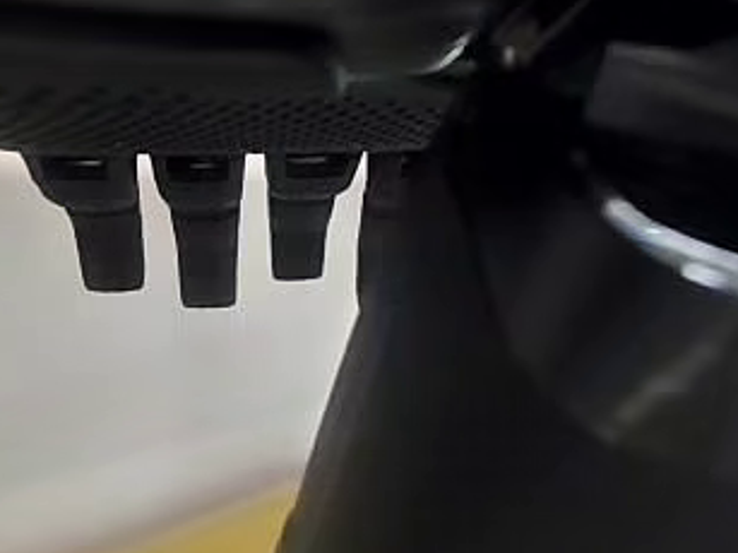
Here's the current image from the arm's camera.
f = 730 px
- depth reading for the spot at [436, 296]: 6.4 cm
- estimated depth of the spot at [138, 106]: 7.4 cm
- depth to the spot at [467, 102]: 6.2 cm
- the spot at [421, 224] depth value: 6.5 cm
